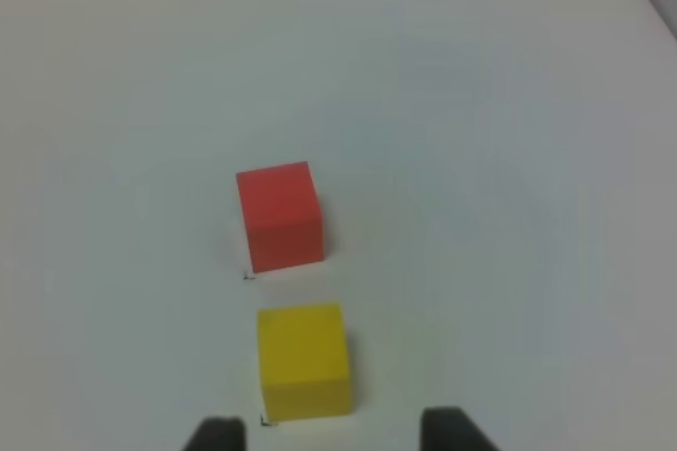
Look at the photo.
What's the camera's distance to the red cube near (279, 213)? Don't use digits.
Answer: Forty-one centimetres
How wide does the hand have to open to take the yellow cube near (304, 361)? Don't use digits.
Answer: Four centimetres
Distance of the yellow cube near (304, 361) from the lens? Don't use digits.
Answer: Thirty-six centimetres
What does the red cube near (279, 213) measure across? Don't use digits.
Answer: Four centimetres
